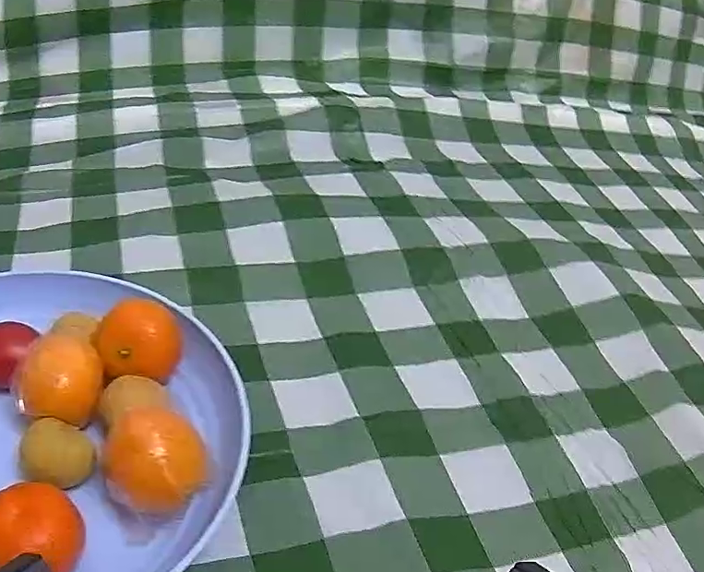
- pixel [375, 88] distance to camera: 0.600m.
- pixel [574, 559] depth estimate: 0.249m.
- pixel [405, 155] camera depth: 0.509m.
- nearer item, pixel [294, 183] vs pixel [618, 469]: Pixel [618, 469].
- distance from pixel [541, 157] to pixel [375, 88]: 0.157m.
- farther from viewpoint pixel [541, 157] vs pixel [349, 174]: Pixel [541, 157].
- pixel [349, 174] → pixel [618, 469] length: 0.262m.
